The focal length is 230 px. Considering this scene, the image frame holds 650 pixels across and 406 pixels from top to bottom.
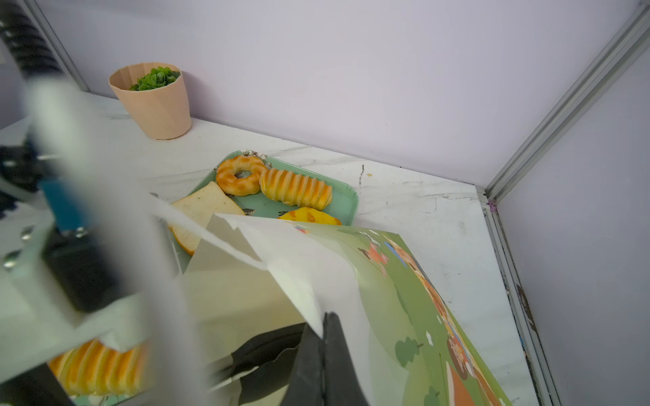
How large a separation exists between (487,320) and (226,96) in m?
0.699

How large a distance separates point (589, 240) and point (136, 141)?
890mm

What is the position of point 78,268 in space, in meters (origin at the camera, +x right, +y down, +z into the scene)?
(-0.074, 0.020, 0.069)

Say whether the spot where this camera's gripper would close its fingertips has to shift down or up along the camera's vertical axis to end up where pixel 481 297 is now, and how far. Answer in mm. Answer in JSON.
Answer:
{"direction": "down", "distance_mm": 108}

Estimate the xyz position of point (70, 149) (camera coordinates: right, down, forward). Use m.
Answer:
(-0.079, -0.014, 0.072)

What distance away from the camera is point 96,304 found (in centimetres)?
7.4

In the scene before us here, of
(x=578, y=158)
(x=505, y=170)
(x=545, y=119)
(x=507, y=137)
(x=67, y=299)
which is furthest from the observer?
(x=505, y=170)

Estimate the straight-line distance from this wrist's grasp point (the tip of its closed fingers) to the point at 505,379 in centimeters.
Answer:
37.9

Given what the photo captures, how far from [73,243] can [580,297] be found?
1.842ft

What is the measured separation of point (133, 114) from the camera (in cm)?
49.1

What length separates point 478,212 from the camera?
499 millimetres

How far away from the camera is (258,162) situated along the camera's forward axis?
1.607ft

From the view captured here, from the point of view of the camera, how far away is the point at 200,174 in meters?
0.493

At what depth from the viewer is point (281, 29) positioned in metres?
0.457

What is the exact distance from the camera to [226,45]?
50.3 centimetres

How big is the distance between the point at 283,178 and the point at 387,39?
31.3 centimetres

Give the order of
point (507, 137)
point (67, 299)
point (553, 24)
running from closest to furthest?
point (67, 299) < point (553, 24) < point (507, 137)

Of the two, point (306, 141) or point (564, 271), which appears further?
point (306, 141)

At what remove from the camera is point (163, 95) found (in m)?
0.473

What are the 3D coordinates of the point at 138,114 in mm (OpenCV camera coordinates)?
(-389, -165, 486)

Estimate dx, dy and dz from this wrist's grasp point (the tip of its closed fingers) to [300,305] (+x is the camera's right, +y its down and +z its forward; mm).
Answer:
(-7, -11, -7)

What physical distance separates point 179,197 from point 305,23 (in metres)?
0.403

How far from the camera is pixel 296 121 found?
586 mm

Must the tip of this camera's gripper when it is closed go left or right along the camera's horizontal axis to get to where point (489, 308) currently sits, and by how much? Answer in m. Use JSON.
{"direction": "right", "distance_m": 0.275}

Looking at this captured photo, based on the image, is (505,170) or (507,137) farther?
(505,170)

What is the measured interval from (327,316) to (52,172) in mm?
99
